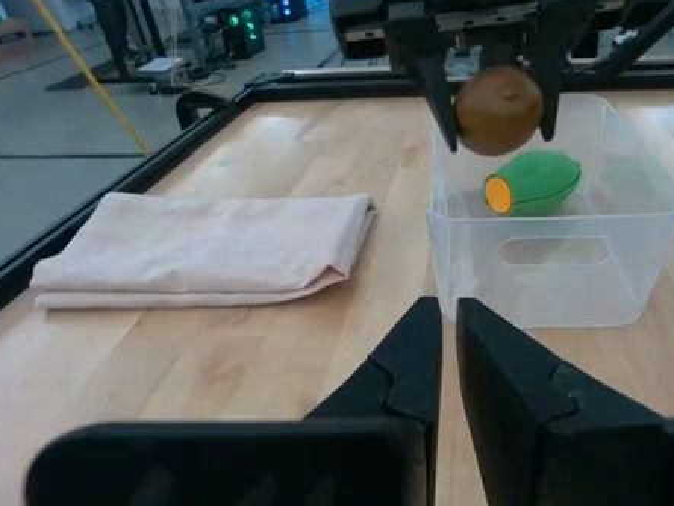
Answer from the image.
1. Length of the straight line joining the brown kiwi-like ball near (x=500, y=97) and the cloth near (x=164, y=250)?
0.267 m.
